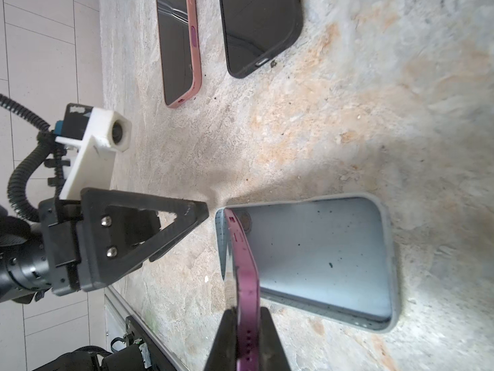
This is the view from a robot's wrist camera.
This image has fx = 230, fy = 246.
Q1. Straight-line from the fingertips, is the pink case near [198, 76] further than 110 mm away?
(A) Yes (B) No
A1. (A)

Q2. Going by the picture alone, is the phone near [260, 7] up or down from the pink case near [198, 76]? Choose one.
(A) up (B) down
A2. (A)

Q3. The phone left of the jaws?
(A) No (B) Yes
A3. (A)

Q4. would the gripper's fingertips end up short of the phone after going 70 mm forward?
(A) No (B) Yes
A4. (B)

